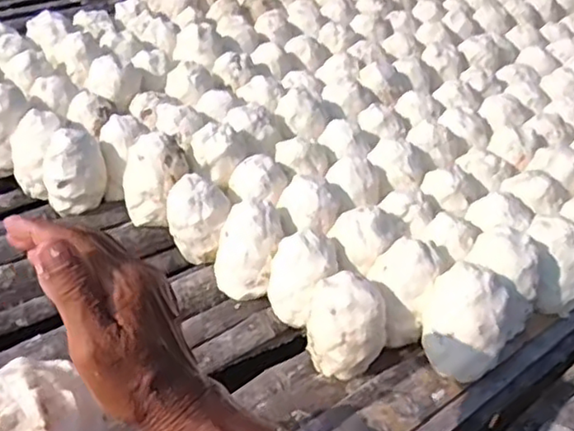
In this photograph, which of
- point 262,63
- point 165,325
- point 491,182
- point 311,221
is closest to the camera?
point 165,325

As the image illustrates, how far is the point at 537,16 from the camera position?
122.5 centimetres

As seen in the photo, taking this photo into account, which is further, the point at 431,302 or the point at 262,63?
the point at 262,63

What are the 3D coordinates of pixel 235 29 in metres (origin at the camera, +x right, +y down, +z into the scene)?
(-0.086, -0.311, 1.084)

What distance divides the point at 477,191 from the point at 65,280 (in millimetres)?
611

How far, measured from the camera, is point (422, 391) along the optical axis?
65.2 centimetres

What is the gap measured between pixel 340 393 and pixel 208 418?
341 mm

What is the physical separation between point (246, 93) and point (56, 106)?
0.267 m

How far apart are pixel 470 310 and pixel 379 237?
0.138 meters

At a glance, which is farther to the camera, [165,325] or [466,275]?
[466,275]

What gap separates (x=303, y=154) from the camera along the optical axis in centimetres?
84.3

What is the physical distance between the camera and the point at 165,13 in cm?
121.5

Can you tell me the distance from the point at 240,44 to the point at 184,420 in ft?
2.621

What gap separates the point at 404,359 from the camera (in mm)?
708

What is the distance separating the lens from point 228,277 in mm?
762

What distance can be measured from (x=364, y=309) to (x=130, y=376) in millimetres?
350

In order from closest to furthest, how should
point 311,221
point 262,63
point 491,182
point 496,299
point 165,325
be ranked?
point 165,325, point 496,299, point 311,221, point 491,182, point 262,63

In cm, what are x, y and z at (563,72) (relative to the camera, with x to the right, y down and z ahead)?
(44.2, -22.9, 105.3)

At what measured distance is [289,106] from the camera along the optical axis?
90.5 cm

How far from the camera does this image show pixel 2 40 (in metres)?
0.996

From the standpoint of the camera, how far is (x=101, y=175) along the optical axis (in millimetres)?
826

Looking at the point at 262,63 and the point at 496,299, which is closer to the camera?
the point at 496,299

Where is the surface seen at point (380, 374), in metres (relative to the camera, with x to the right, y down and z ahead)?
(0.099, 0.168, 0.690)
